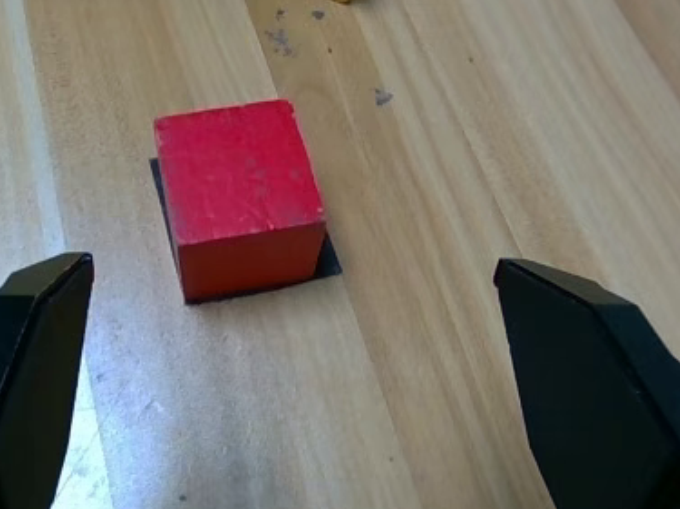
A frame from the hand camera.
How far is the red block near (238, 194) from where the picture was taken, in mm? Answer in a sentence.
The distance from the camera to the red block near (238, 194) is 182 millimeters.
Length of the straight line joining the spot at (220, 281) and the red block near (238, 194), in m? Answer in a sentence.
A string stretched from the spot at (220, 281) to the red block near (238, 194) would measure 0.030 meters.
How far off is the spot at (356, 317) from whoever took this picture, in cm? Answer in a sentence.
The spot at (356, 317) lies at roughly 21.5 centimeters from the camera.
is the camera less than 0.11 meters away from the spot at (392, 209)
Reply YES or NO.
NO
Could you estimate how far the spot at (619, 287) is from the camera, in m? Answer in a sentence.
The spot at (619, 287) sits 0.232 meters from the camera.
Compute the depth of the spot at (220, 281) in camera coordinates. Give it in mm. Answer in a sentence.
Looking through the camera, the spot at (220, 281) is about 199 millimeters away.
